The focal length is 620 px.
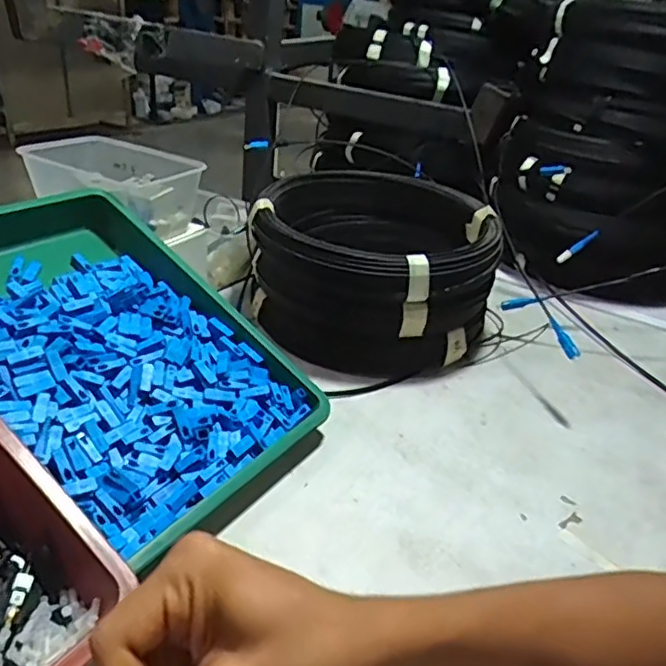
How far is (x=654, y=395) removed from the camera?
25.10 inches

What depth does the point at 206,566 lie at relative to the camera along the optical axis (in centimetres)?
24.2

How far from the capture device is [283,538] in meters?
0.435

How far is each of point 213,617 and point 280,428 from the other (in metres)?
0.266

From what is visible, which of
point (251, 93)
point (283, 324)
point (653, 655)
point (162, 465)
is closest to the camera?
point (653, 655)

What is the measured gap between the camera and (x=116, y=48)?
2.464 ft

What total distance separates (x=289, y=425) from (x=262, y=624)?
10.80 inches

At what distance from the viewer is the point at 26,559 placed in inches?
14.33

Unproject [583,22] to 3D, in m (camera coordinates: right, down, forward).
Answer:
(0.289, -0.358, 0.718)

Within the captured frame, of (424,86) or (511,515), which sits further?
(424,86)

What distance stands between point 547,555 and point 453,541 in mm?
67

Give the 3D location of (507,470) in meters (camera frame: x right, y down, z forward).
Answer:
(0.144, 0.114, 0.514)

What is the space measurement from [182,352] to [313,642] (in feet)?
1.071

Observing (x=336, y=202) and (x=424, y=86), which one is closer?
(x=336, y=202)

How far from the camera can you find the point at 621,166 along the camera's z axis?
0.720 meters

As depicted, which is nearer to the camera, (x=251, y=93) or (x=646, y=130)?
(x=646, y=130)

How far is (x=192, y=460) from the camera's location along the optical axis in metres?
0.455

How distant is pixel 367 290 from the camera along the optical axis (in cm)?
58.5

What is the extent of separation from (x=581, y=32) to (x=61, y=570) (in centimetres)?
75.5

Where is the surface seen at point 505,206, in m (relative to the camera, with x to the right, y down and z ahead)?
(0.236, -0.173, 0.852)

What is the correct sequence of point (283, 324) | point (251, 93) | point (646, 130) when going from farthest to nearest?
point (251, 93)
point (646, 130)
point (283, 324)

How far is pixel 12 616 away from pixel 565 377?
0.523 metres

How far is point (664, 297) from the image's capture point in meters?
0.869
